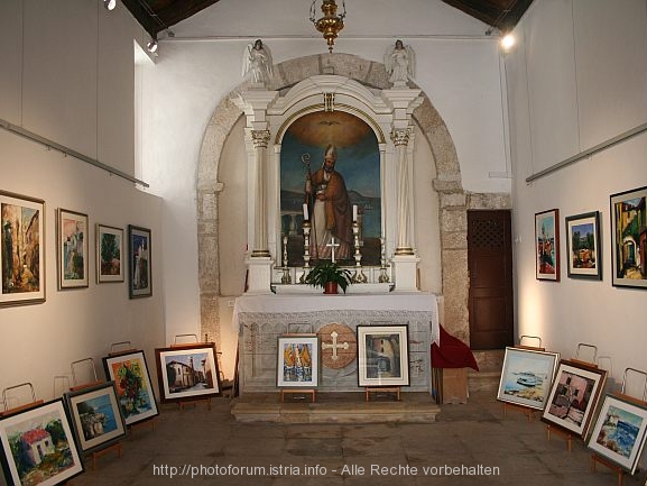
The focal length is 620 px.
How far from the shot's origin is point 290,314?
24.0ft

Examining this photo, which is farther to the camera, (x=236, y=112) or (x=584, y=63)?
(x=236, y=112)

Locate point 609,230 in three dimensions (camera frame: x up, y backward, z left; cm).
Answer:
(11, -560, -260)

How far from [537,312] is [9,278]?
5809 millimetres

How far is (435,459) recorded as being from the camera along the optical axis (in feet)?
17.1

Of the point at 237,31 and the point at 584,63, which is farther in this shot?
the point at 237,31

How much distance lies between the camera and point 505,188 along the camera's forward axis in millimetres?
8618

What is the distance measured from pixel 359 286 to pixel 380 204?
1229mm

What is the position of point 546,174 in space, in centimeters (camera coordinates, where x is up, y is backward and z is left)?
(80, -719, -261)

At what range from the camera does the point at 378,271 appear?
8.43m

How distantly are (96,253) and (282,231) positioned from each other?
2.86m

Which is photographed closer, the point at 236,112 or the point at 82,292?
the point at 82,292

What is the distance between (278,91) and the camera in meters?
8.69

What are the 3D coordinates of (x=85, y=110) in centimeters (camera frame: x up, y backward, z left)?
(136, -632, 244)

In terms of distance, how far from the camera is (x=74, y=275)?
5.82 meters

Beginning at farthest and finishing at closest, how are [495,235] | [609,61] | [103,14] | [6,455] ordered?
[495,235] > [103,14] > [609,61] > [6,455]

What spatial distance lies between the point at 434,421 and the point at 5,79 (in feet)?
16.6

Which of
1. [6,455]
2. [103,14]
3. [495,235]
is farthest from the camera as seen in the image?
[495,235]

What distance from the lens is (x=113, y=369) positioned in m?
6.13

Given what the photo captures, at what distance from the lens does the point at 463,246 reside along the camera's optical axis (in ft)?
28.0

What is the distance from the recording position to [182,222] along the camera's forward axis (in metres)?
8.65

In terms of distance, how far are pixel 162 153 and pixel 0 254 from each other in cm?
439

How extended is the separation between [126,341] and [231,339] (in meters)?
2.10
